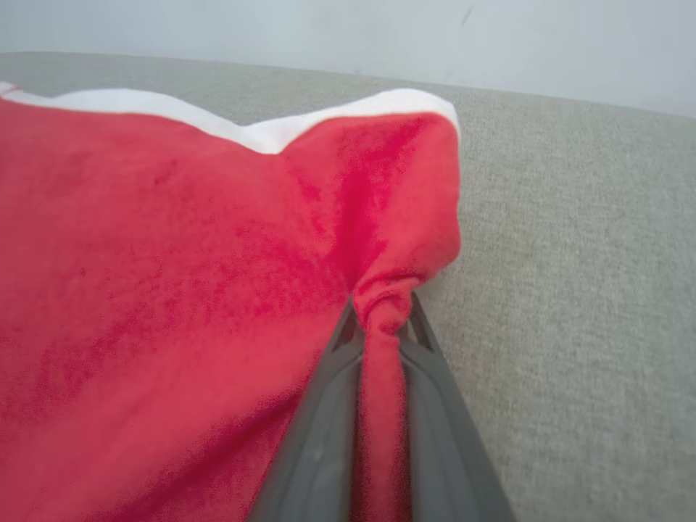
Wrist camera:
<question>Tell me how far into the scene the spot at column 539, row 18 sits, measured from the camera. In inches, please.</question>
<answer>12.9 inches</answer>
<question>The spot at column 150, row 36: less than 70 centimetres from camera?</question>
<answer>yes</answer>
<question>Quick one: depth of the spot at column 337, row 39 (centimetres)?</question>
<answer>41.7 centimetres</answer>
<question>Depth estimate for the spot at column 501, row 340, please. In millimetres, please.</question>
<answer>112 millimetres</answer>
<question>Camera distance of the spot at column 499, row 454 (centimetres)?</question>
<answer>9.0 centimetres</answer>
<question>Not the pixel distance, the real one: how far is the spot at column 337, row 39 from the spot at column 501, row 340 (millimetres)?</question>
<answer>413 millimetres</answer>
